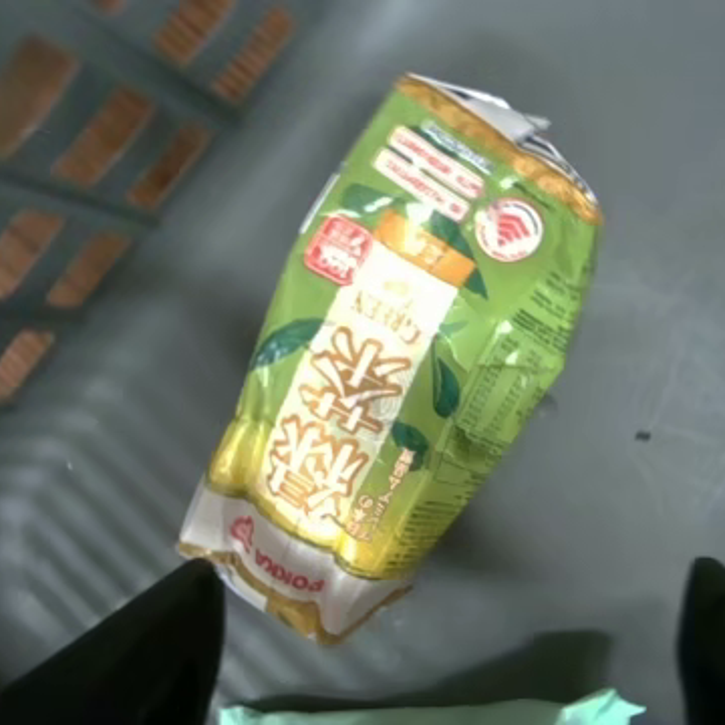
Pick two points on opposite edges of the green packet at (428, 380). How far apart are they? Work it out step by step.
Physical size ~ 7.1 cm
Edge pixels: (278, 284), (515, 436)
Size in pixels = sqrt((515 - 278)**2 + (436 - 284)**2) = 282 px
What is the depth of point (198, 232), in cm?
19.1
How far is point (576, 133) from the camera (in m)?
0.176
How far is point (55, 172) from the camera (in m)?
0.144
